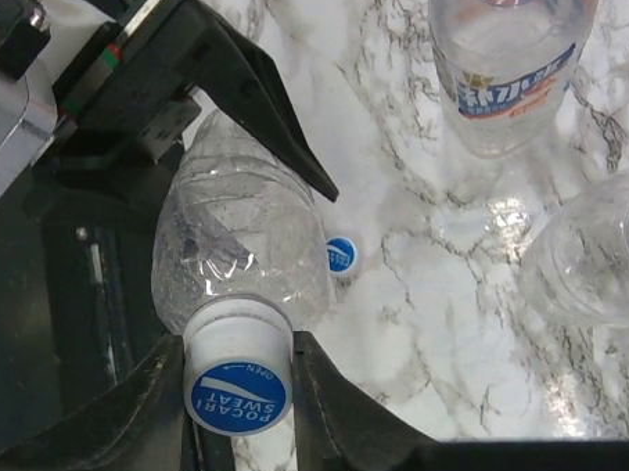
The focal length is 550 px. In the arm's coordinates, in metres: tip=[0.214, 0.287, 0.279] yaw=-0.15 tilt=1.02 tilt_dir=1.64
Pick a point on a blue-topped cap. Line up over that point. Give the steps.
Blue-topped cap: pixel (238, 398)
Going straight down, the gripper lands at: (381, 337)
Offset right in the picture ≈ 0.007 m (measured parallel to the ground, though from here the point appears left of the landing spot)
Offset up in the picture ≈ -0.013 m
Picture right, in the arm's axes = (cos(yaw), sin(yaw)) = (cos(-0.15), sin(-0.15)) = (0.989, -0.149)
Picture up, in the arm's axes = (-sin(yaw), cos(yaw)) = (0.149, 0.989)
Move = offset right · picture right + offset up · picture up = 0.007 · (0.989, -0.149) + (-0.013) · (0.149, 0.989) = (0.005, -0.014) m
New position = tip + move = (0.214, 0.287) + (0.005, -0.014) = (0.219, 0.273) m
Distance to move = √(0.005² + (-0.014)²) = 0.015 m
Already lined up (within 0.02 m)? 0.015 < 0.02, so yes
